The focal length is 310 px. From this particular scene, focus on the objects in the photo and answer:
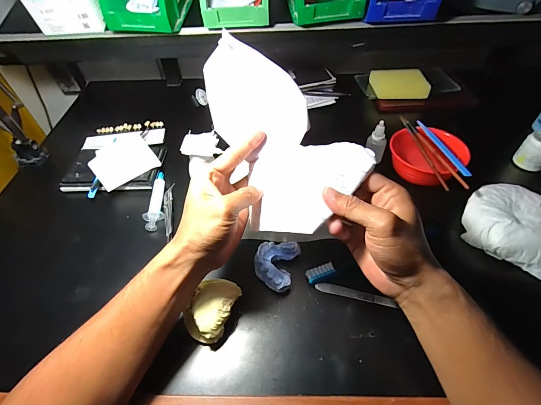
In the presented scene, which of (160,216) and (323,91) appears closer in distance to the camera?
(160,216)

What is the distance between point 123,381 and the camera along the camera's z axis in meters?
0.27

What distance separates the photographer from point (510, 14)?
0.47 m

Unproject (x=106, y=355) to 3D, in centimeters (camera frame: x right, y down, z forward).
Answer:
(-14.1, 13.2, 26.1)

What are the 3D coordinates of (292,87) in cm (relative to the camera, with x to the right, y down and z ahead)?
(2.4, -12.5, 33.4)

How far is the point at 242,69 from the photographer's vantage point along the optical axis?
34.3 cm

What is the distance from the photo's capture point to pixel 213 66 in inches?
13.68

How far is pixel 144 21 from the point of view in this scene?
44.9 centimetres

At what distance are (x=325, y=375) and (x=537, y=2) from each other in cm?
58.7

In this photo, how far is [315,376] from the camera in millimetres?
317

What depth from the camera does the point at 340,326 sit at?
347 millimetres

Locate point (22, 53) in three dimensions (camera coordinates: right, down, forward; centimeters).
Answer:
(-47.3, -28.5, 57.7)

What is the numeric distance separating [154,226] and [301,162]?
240 mm

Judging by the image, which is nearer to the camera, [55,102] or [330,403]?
[330,403]

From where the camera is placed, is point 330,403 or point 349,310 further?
point 349,310

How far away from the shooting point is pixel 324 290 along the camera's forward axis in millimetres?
381

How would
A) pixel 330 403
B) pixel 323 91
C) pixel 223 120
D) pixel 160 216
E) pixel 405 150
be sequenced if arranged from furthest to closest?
pixel 323 91 → pixel 405 150 → pixel 160 216 → pixel 223 120 → pixel 330 403

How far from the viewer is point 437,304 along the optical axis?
0.874 ft

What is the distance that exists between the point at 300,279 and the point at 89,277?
0.28 m

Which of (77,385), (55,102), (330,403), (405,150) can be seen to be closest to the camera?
(77,385)

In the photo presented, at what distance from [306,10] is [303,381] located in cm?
47.5

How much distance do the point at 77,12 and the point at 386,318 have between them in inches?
23.63

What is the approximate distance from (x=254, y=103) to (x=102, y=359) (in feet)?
0.96
